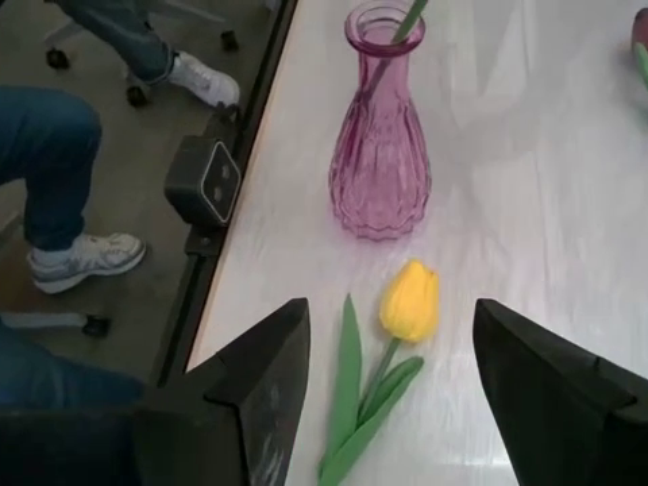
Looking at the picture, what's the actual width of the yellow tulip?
Around 3.4 centimeters across.
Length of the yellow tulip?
That's around 4.8 centimeters.
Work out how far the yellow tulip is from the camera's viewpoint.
I'd estimate 25.8 centimeters.
